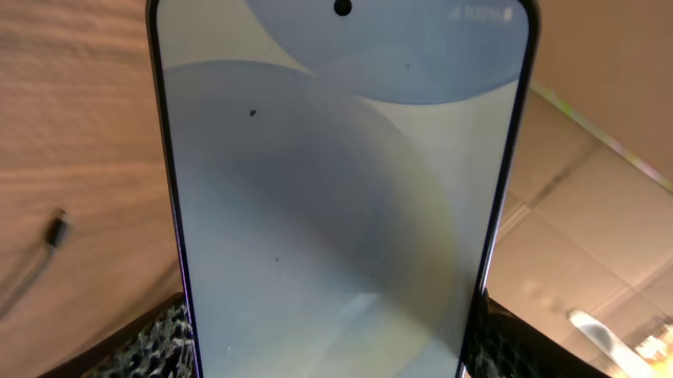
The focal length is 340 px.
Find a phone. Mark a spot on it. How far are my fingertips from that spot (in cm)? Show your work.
Where the fingertips would meet: at (334, 310), depth ≈ 9.5 cm
Phone: at (342, 101), depth ≈ 7.2 cm
Ahead = object depth - fingertip depth = 7.2 - 9.5 = -2.3 cm
Right of the fingertips ≈ 0.2 cm
Down from the fingertips ≈ -5.2 cm
Straight-line distance = √(ahead² + right² + down²) = √((-2.3)² + 0.2² + (-5.2)²) = 5.7 cm
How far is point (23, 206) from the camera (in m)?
0.22
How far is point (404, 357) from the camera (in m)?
0.09
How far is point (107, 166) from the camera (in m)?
0.26
